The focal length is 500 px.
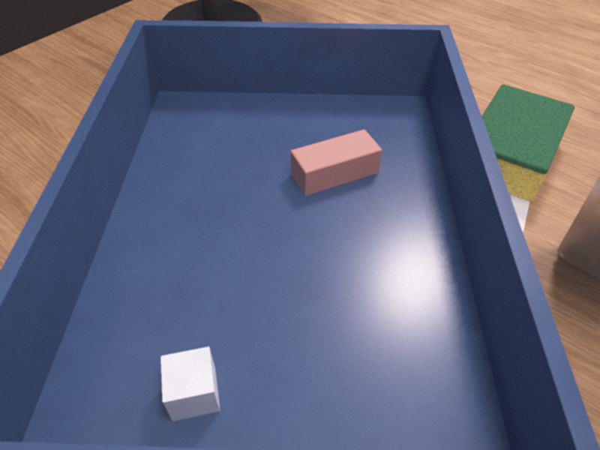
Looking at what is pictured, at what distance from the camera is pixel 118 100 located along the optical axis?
1.358 feet

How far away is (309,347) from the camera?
1.068 ft

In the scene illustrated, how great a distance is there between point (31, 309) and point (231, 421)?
0.135 meters

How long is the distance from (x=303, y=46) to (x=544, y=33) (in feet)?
1.093

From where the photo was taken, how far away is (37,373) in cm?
30.0

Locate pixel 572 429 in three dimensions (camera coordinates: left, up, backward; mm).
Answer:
(-121, -90, -220)

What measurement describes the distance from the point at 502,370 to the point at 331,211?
0.576ft

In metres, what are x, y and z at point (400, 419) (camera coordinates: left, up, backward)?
(-0.059, -0.115, -0.294)

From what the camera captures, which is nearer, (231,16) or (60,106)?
(60,106)

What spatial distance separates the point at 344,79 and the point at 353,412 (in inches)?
13.18

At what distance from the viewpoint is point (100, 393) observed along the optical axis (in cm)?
30.5

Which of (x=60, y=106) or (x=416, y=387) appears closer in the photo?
(x=416, y=387)

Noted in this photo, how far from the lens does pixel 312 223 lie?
39.8 centimetres

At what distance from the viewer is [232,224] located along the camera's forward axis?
0.398 meters

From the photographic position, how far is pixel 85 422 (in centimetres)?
29.3

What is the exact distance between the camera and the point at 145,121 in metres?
0.482

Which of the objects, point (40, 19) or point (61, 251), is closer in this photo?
point (61, 251)

